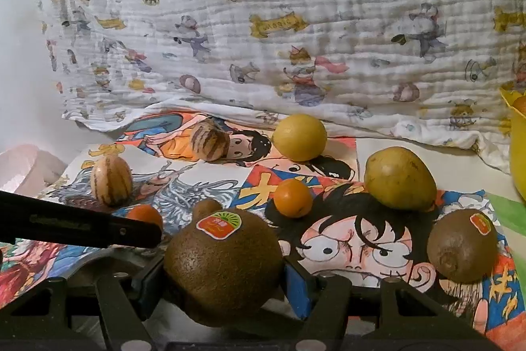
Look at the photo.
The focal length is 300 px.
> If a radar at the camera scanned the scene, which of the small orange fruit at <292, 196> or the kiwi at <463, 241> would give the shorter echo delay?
the kiwi
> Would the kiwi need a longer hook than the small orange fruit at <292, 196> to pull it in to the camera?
no
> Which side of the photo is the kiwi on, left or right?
right
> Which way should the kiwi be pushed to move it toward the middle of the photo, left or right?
left
